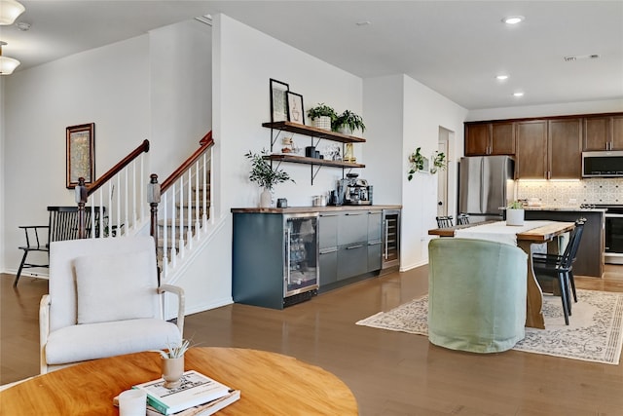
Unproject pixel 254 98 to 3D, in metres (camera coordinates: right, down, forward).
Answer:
(-0.62, -1.19, 5.33)

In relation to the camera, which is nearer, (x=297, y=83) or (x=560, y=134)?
(x=297, y=83)

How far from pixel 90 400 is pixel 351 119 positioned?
5630mm

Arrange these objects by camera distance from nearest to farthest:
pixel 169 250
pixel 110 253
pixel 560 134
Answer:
pixel 110 253 → pixel 169 250 → pixel 560 134

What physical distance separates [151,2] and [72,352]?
351 cm

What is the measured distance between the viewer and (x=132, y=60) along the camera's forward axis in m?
5.72

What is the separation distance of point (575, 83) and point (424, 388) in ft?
22.0

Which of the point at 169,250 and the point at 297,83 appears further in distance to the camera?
the point at 297,83

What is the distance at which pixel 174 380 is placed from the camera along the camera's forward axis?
5.01 feet

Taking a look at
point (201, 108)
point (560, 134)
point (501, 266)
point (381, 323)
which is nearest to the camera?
point (501, 266)

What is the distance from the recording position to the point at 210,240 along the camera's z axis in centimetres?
478

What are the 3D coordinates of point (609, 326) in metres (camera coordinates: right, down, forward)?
(2.51, 1.00, 4.11)

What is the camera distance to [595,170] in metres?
8.58

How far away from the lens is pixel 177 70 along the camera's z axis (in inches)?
223

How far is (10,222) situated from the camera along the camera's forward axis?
7.21m

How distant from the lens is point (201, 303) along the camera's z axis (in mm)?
4672

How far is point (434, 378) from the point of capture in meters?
2.94

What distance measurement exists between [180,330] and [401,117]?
5348 millimetres

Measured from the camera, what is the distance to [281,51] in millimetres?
5754

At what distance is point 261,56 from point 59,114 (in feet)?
10.2

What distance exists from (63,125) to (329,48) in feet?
12.1

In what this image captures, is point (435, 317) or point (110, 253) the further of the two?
point (435, 317)

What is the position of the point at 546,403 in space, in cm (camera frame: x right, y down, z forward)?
(124, 103, 258)
